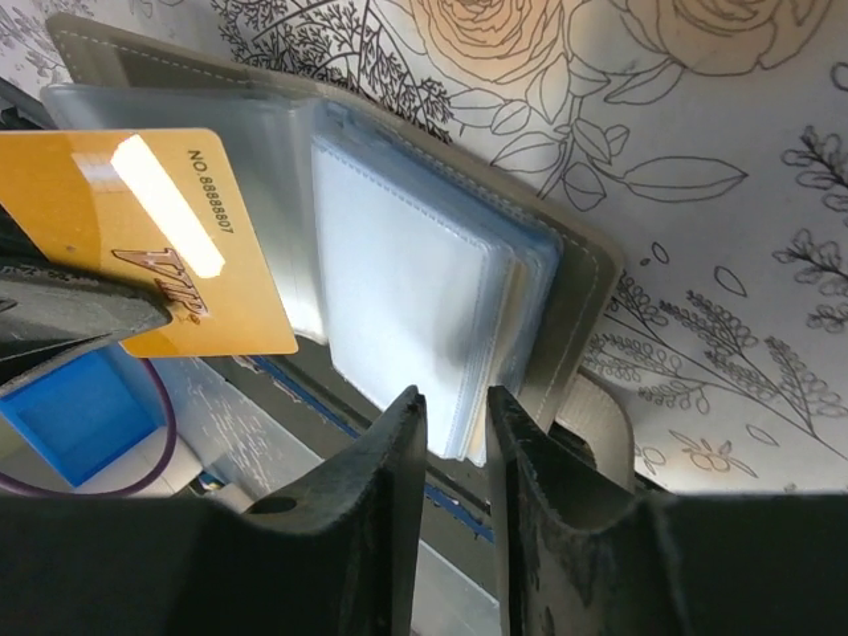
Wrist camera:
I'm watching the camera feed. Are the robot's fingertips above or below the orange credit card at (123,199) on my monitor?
The robot's fingertips appear below the orange credit card at (123,199) in the camera image.
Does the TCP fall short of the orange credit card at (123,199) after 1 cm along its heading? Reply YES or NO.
YES.
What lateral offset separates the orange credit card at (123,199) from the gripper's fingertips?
Roughly 0.077 m to the left.
